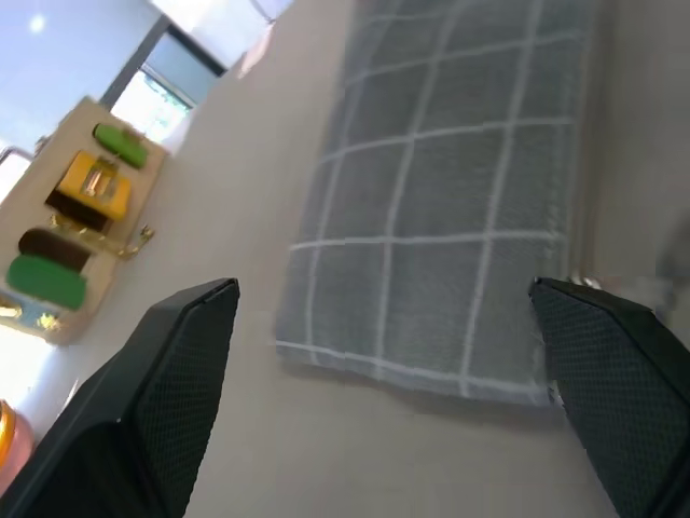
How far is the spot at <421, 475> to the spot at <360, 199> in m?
0.098
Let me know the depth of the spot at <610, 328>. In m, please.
0.072
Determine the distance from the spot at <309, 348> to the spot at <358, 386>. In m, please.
0.028
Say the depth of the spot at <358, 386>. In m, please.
0.147
